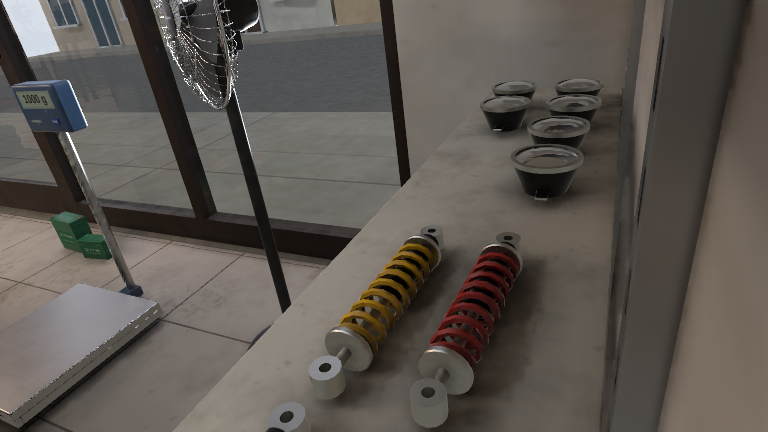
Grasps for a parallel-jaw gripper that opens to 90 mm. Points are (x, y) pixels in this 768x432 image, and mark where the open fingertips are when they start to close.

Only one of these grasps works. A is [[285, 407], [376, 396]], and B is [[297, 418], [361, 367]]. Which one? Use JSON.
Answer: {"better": "A", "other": "blocked"}

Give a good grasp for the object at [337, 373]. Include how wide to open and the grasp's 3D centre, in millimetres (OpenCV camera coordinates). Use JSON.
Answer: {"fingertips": [[303, 383], [360, 395]], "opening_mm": 51, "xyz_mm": [-42, 138, 372]}

